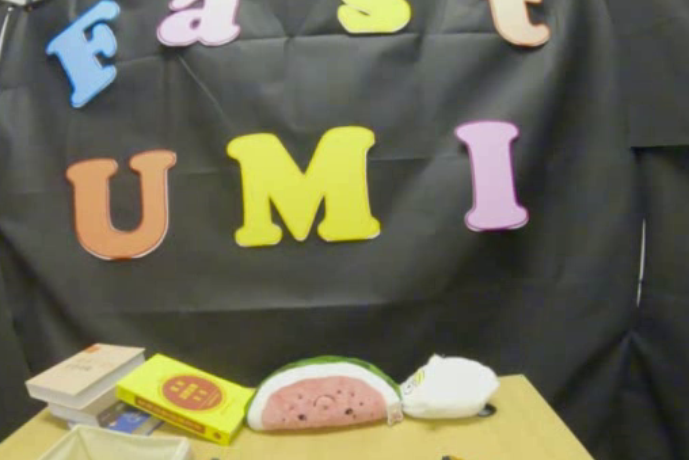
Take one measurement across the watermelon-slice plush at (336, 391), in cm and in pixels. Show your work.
True size ≈ 28.1 cm
Endpoints: (252, 397), (398, 387)
Apparent size = sqrt((398 - 252)^2 + (397 - 387)^2) = 146 px
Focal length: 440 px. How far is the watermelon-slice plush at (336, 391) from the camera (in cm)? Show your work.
Depth = focal length * true size / apparent size = 440 * 28.1 / 146 = 84.7 cm
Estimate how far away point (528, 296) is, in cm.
106.2
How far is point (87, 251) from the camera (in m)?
1.098
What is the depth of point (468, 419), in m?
0.787
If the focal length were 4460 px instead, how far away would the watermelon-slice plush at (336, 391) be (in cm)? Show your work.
Depth = focal length * true size / apparent size = 4460 * 28.1 / 146 = 858.4 cm
